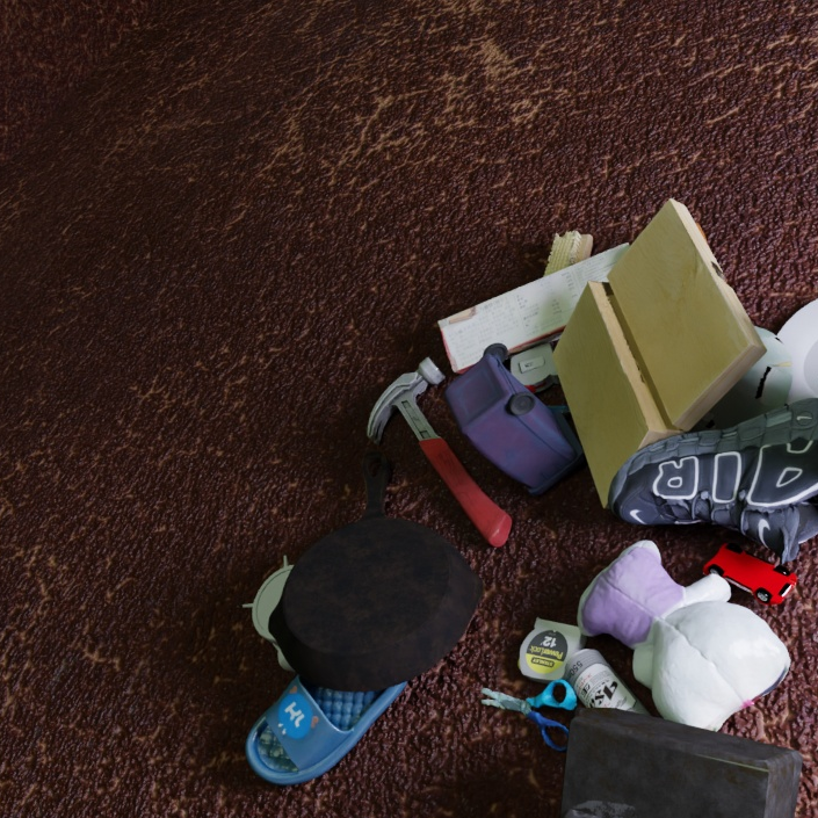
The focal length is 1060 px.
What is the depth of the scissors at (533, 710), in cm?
107.4
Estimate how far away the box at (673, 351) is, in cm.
116.3
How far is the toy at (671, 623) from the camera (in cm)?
101.1
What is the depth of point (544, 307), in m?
1.327
